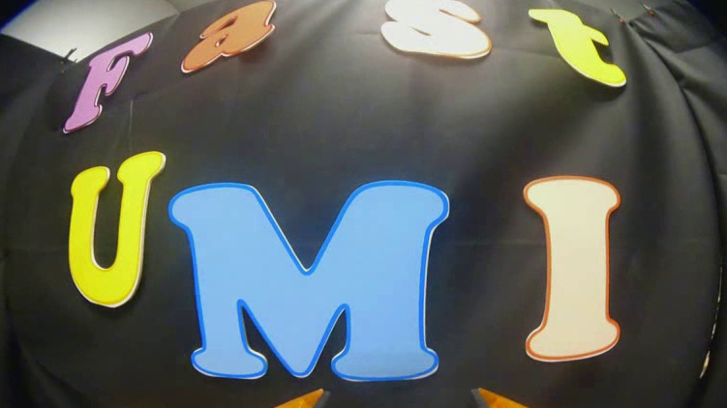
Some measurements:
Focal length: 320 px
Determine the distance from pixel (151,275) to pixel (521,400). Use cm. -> 58.2 centimeters
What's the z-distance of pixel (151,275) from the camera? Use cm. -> 37.5 centimeters
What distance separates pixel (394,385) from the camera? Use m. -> 0.320 meters
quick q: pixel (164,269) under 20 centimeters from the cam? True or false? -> false
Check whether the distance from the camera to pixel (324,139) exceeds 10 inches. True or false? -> true
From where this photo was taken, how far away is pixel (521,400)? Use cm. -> 29.7 centimeters
